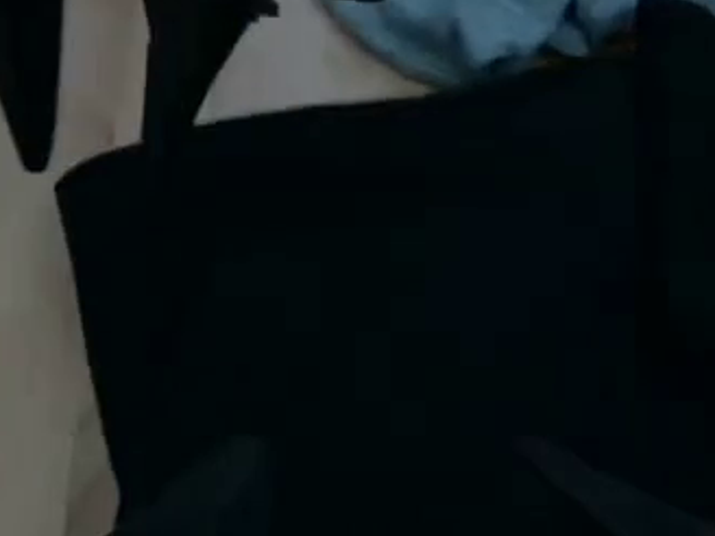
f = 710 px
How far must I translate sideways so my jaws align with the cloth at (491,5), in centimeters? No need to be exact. 7 cm to the right to line up with the cloth at (491,5).
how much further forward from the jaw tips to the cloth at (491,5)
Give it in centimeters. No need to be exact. Roughly 29 cm ahead of the tips.
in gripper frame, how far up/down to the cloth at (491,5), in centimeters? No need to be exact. The TCP, moving up or down in the tool frame to center on the cloth at (491,5), needs to go 9 cm up.
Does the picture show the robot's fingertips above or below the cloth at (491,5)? In the picture, the robot's fingertips are below the cloth at (491,5).
